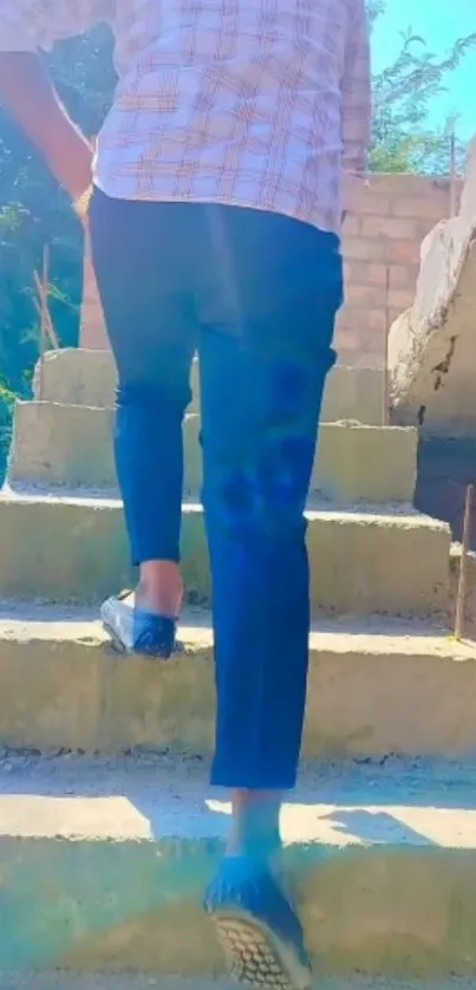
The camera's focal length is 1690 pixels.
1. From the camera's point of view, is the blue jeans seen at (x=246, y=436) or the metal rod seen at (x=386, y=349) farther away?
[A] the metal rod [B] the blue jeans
A
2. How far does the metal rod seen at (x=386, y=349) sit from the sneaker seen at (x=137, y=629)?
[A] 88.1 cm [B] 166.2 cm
B
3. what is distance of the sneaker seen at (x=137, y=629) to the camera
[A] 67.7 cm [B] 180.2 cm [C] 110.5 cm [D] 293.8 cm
D
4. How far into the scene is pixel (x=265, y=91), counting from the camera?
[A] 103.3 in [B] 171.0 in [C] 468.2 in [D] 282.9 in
A
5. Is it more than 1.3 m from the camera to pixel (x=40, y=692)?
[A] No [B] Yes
B
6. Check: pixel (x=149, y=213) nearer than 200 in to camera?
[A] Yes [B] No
A
